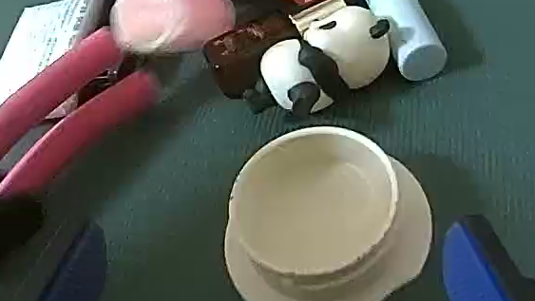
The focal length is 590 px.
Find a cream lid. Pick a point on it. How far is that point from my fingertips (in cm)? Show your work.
Where the fingertips would meet: at (280, 230), depth ≈ 12.9 cm
Cream lid: at (313, 213), depth ≈ 16.7 cm
Forward = object depth - fingertip depth = 16.7 - 12.9 = 3.8 cm
Right of the fingertips ≈ 1.0 cm
Down from the fingertips ≈ 0.6 cm
Distance = √(forward² + right² + down²) = √(3.8² + 1.0² + 0.6²) = 4.0 cm
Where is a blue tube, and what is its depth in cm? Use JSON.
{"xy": [398, 12], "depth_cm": 21.9}
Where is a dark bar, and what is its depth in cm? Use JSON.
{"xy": [246, 51], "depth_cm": 22.4}
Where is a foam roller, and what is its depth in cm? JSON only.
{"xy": [57, 90], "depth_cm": 21.6}
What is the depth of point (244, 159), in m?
0.211
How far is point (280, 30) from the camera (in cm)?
22.7
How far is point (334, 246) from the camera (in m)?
0.157
